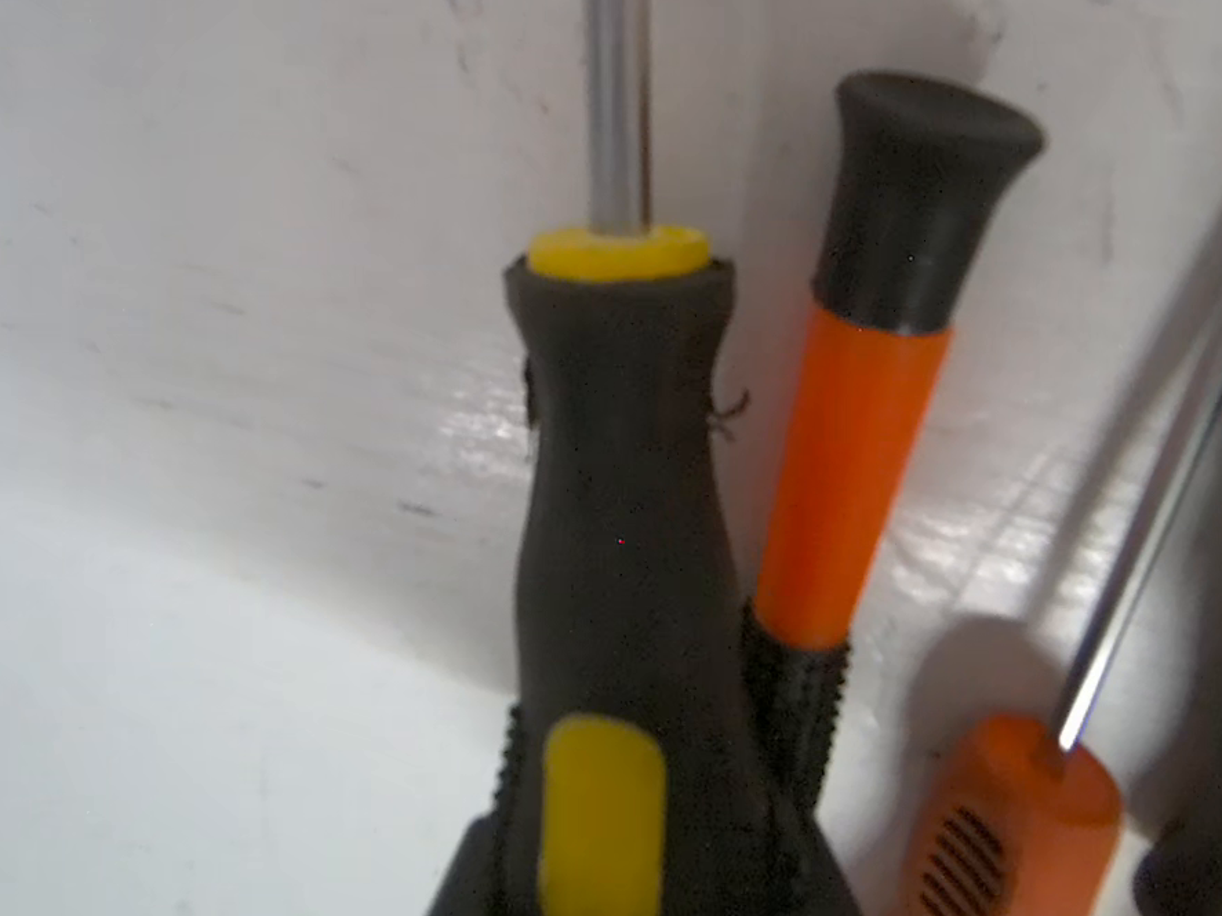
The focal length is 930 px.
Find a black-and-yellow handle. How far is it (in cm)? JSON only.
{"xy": [640, 799], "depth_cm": 7.6}
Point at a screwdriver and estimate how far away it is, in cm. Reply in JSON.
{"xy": [1017, 833], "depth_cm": 8.8}
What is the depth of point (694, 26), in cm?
7.9
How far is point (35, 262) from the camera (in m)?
0.097
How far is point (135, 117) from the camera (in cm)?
8.9
